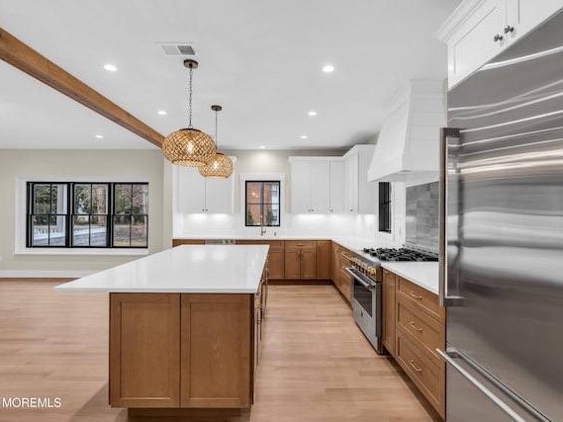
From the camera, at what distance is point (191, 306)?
192 cm

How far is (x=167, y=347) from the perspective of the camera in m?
1.92

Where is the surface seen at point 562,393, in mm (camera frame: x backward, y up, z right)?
(-950, -566, 869)

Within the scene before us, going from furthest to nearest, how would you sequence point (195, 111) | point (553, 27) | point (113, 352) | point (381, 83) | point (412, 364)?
point (195, 111) > point (381, 83) > point (412, 364) > point (113, 352) > point (553, 27)

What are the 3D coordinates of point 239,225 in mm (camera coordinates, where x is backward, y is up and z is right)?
(-6454, -315, -883)

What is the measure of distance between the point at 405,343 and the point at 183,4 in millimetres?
2965

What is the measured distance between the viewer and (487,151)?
4.07 ft

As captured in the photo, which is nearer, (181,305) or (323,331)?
(181,305)

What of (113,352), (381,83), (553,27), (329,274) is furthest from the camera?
(329,274)

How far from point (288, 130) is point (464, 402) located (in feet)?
14.1

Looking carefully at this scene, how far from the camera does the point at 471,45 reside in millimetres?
1507

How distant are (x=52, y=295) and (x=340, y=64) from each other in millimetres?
5469

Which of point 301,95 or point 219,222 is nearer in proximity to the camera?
point 301,95

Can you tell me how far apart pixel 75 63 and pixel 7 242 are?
18.4 feet

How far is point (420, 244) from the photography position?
3541mm

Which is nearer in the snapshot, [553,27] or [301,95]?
[553,27]

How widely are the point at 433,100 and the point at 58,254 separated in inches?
286

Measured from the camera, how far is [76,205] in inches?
259

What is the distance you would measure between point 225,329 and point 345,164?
4791 millimetres

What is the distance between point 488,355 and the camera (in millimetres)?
1252

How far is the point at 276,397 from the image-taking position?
227 cm

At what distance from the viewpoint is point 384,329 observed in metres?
2.91

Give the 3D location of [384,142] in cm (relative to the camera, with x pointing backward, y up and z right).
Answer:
(-348, 78, 117)
